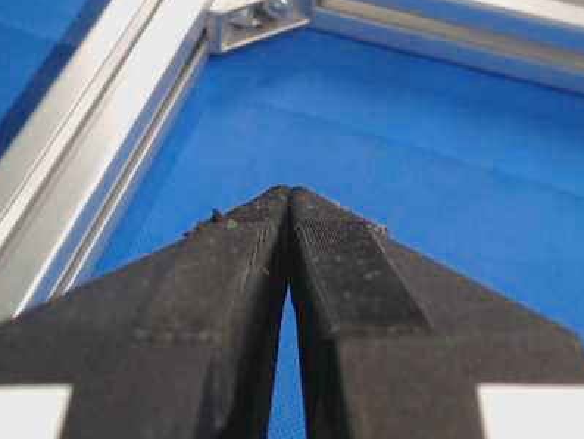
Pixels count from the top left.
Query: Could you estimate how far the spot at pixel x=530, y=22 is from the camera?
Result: Maybe 315 millimeters.
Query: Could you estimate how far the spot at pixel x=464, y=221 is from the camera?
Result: Maybe 295 millimeters.
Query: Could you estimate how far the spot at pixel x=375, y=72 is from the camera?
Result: Maybe 332 millimeters.
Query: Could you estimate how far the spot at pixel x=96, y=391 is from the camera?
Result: Maybe 72 millimeters.
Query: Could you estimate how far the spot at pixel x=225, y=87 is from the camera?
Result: Maybe 324 millimeters.
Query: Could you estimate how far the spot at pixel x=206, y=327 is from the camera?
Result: Maybe 83 millimeters.
